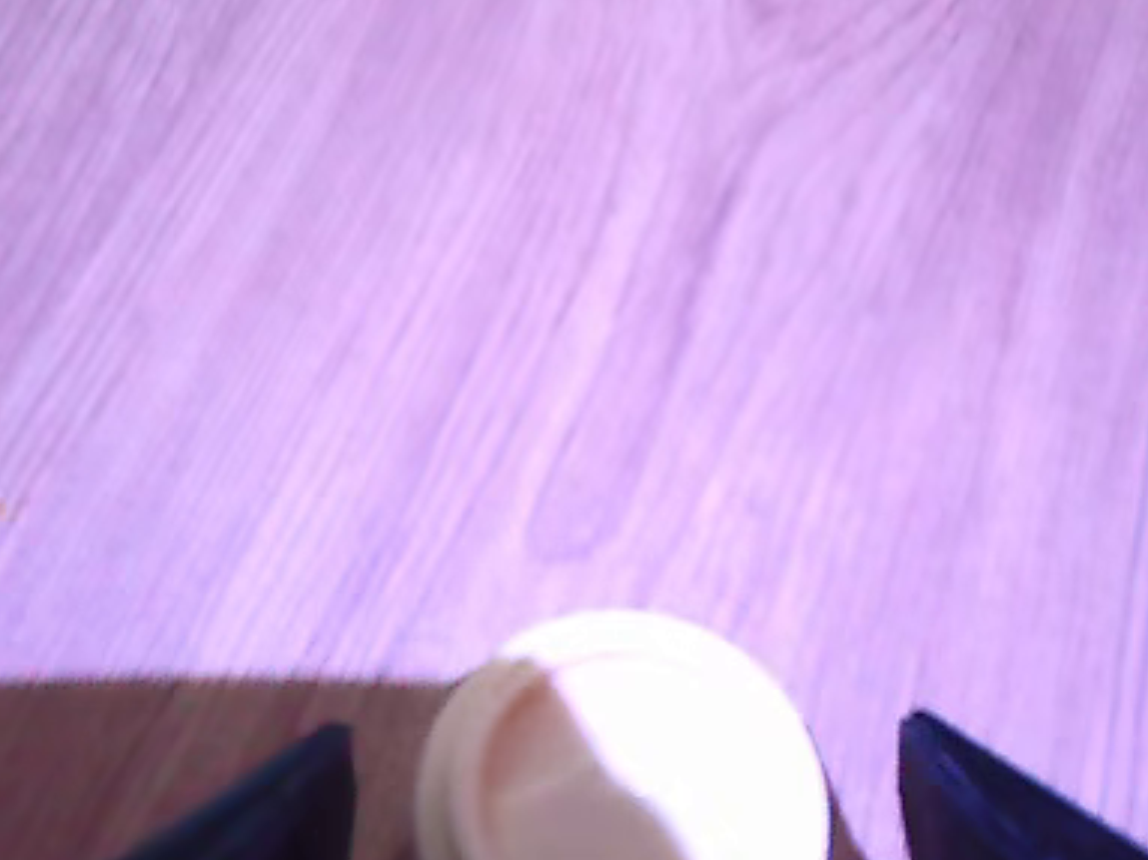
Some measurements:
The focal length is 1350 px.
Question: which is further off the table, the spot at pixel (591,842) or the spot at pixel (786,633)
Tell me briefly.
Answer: It's the spot at pixel (591,842).

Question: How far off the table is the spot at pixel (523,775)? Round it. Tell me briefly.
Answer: It's 4cm up.

